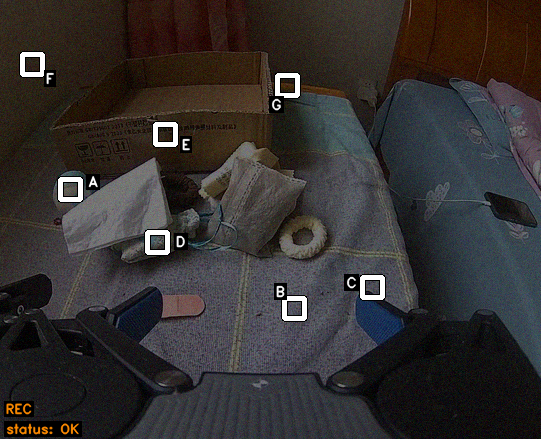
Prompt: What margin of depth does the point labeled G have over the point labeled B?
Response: about 0.299m

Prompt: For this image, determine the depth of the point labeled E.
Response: about 0.290m

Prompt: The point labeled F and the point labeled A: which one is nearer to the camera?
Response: the point labeled A

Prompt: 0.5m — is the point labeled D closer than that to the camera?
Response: yes

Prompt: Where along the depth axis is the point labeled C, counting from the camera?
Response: about 0.253m

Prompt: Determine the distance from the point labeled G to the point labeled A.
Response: about 0.425m

